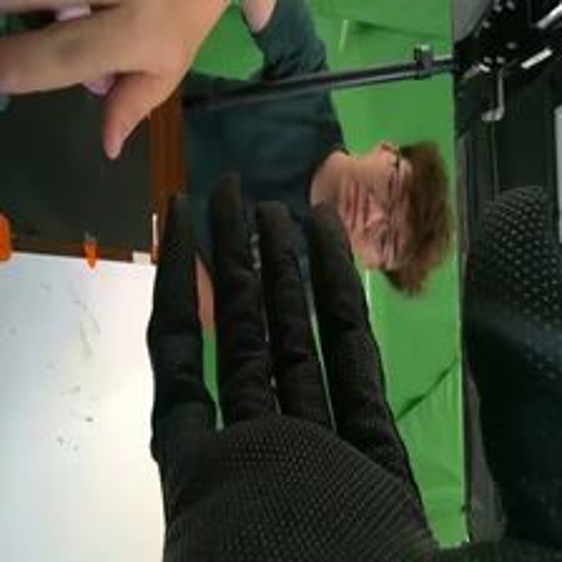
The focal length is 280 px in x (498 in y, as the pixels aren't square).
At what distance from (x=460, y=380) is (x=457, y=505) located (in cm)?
35.9

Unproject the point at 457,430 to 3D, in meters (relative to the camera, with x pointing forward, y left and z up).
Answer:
(1.418, -0.878, -0.428)

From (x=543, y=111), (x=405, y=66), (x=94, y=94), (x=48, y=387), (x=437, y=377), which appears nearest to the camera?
(x=48, y=387)

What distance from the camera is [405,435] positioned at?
1405mm

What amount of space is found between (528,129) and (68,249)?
115.02 inches

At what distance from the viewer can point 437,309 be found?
141.7cm

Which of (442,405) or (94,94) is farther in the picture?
(442,405)

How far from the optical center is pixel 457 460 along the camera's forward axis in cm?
142.0

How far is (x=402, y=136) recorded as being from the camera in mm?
1422

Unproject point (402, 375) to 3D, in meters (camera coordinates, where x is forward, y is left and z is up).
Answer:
(1.412, -0.594, -0.269)

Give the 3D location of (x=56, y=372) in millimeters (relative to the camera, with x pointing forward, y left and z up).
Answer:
(225, 182, -42)

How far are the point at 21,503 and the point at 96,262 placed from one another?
0.126 metres

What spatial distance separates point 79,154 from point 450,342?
1.548 metres

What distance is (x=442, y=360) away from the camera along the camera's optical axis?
1398mm

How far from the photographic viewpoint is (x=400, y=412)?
140.7cm

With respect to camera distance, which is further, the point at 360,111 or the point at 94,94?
the point at 360,111

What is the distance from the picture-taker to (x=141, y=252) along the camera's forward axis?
0.357 m

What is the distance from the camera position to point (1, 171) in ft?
0.620

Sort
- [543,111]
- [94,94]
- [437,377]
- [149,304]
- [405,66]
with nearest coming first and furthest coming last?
1. [94,94]
2. [149,304]
3. [405,66]
4. [437,377]
5. [543,111]

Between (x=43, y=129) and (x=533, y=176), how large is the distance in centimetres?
292.1

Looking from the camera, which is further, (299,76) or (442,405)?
(442,405)

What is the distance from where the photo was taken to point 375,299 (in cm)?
144.1

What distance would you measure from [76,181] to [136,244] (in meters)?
0.097
